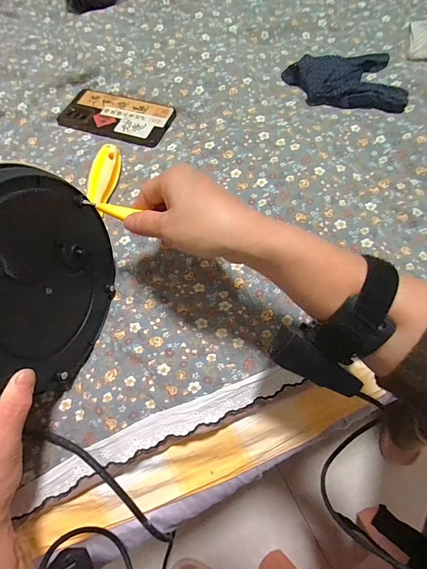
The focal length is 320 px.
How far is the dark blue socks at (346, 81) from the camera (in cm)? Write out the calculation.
Edge pixels: (281, 73), (407, 103)
True span across the view ≈ 18.0 cm
Apparent span = √((407 − 281)² + (103 − 73)²) = 130 px
Depth = focal length × true span ÷ apparent span = 320 × 18.0 ÷ 130 = 44.3 cm
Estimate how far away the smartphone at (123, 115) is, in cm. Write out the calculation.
Edge pixels: (66, 107), (167, 129)
True span across the view ≈ 15.1 cm
Apparent span = √((167 − 66)² + (129 − 107)²) = 103 px
Depth = focal length × true span ÷ apparent span = 320 × 15.1 ÷ 103 = 46.9 cm
